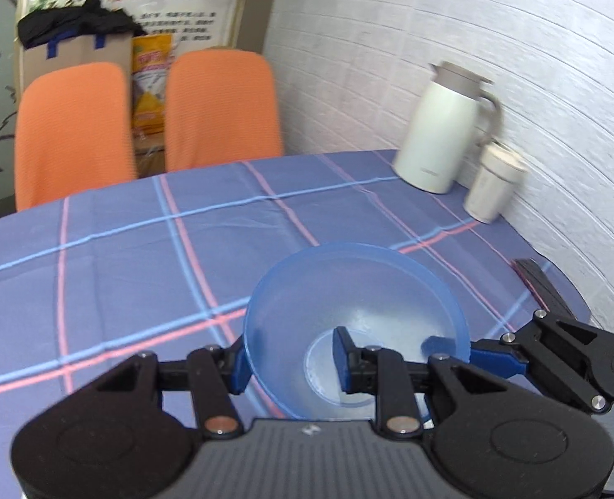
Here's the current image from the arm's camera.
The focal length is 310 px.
**Question:** what depth is pixel column 193, row 52 at
Reply in plain English.
**Answer:** Maybe 0.712 metres.

**Question:** What is the distance between the camera and pixel column 175, row 254? Reply in plain English.
**Answer:** Roughly 0.319 metres.

**Question:** Pixel column 116, row 287 is how far from the camera? Reply in plain English.
**Answer:** Estimated at 0.267 metres.

**Question:** Measure how far pixel column 225, row 353 and pixel column 89, row 55 are from each other. Reply in plain English.
**Answer:** Roughly 1.107 metres in a straight line.

